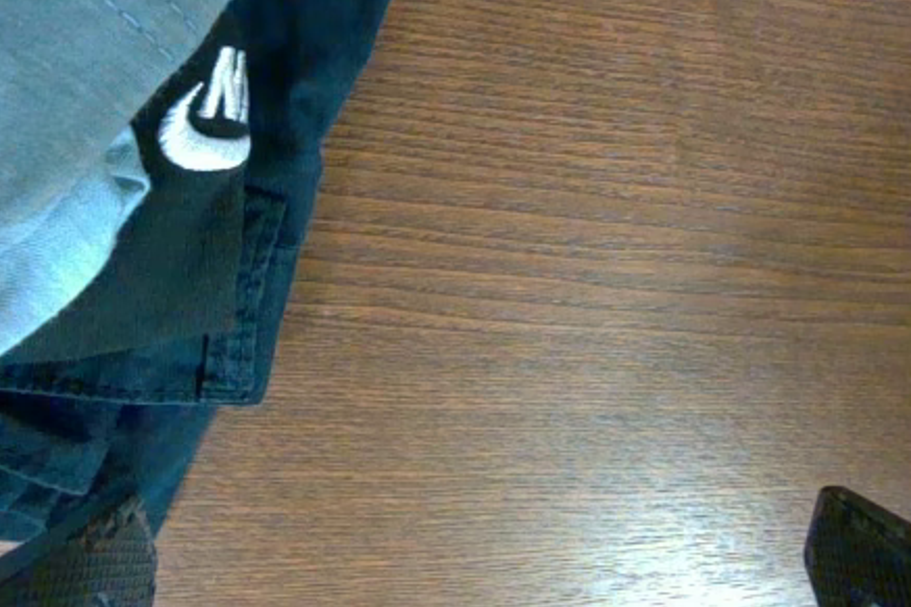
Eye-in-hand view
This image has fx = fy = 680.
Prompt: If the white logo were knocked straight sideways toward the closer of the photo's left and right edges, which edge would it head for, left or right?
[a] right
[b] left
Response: b

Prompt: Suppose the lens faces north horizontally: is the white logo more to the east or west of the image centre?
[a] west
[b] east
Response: a

